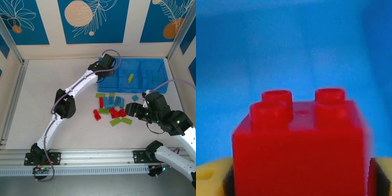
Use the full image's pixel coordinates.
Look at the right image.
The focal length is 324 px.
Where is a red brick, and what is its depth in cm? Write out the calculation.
Pixel: (298, 144)
Edges: (233, 169), (368, 169)
Size in pixels = 368 − 233 = 135 px
Physical size ≈ 2.9 cm
Distance from the camera = focal length × physical size ÷ size in pixels = 324 × 2.9 ÷ 135 = 7.0 cm
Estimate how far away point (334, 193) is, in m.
0.067
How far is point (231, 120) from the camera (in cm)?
20.0
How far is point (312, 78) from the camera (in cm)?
21.5
